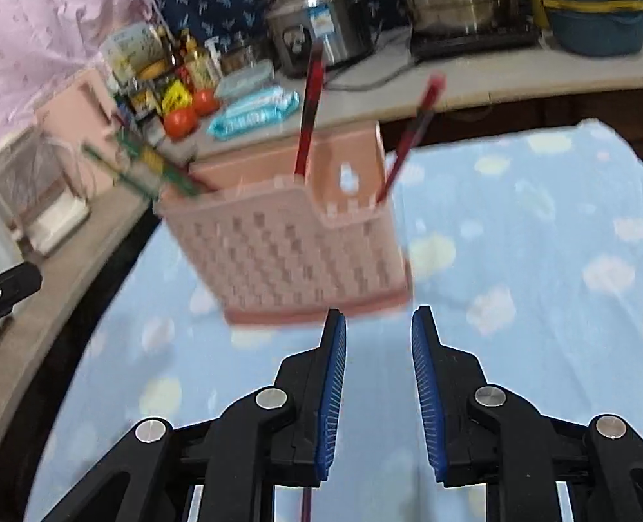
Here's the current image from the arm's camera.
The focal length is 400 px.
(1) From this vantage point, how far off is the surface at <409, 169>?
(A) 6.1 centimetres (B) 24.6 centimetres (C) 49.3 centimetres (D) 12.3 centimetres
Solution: (C)
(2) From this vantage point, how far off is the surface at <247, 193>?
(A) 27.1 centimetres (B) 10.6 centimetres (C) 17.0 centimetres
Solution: (A)
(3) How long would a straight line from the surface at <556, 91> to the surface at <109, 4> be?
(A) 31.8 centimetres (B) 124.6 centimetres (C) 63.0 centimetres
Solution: (B)
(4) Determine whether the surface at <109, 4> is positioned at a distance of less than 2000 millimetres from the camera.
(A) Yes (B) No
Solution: (A)
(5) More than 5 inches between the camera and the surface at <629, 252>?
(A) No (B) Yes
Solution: (B)
